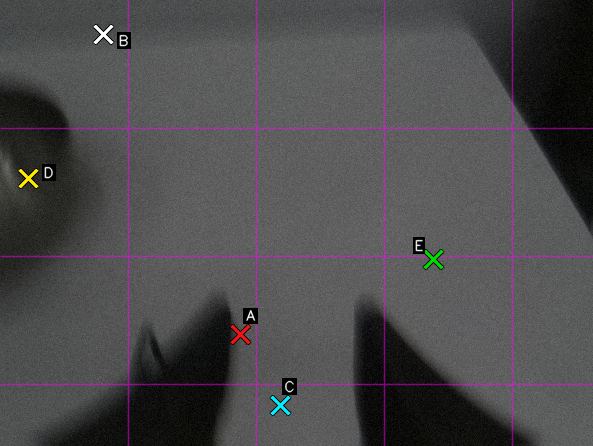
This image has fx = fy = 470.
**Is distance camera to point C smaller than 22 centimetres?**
No.

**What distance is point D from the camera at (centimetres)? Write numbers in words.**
Forty centimetres.

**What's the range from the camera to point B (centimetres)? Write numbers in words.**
Fifty-nine centimetres.

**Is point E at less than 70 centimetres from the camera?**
Yes.

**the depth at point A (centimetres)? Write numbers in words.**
Thirty-one centimetres.

